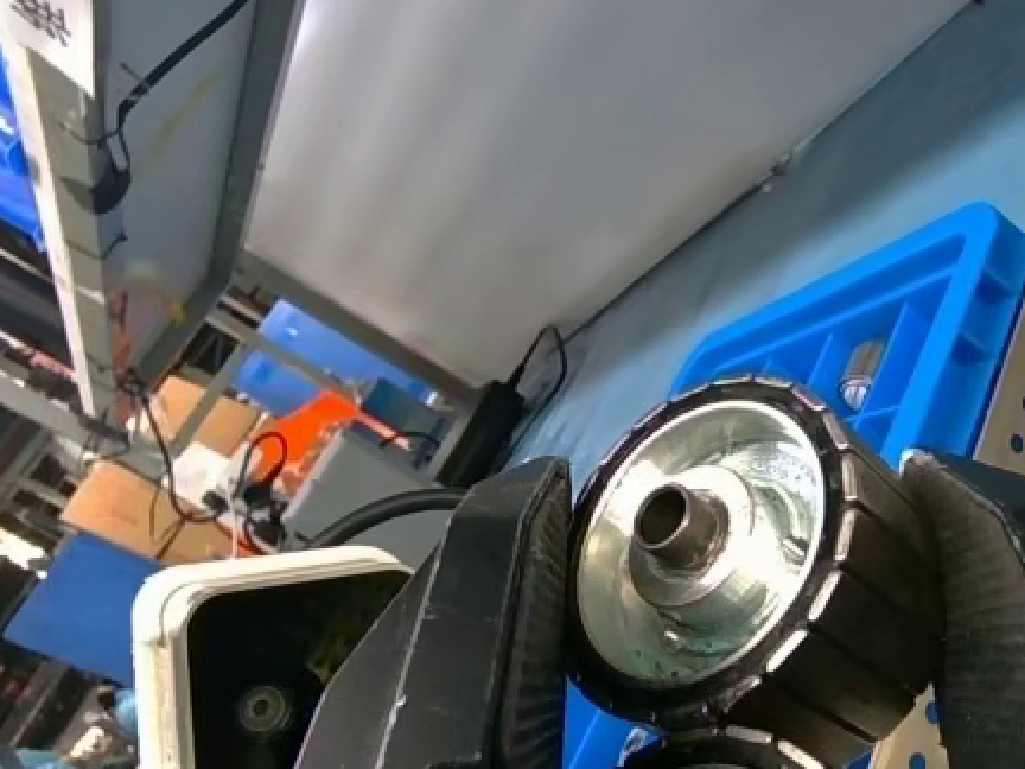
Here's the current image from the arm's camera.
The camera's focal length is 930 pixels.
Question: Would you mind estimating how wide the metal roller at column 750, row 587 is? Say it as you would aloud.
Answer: Thirty-six millimetres.

